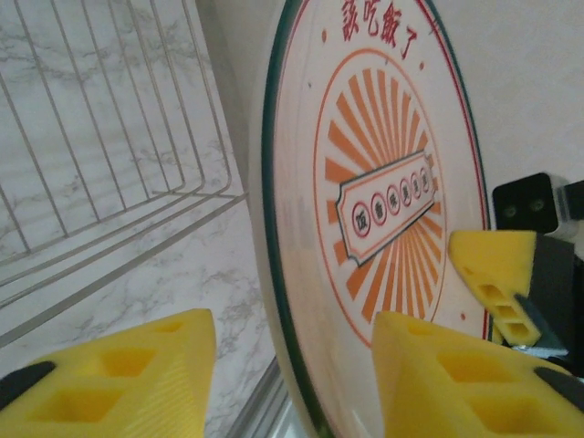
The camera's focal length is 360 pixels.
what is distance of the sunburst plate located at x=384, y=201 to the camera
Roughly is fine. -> 133 mm
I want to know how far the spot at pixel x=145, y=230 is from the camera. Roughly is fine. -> 368 mm
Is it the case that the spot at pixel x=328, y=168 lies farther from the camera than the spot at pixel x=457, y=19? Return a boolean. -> false
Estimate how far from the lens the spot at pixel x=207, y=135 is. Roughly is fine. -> 492 mm
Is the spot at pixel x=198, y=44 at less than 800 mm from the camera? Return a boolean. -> true
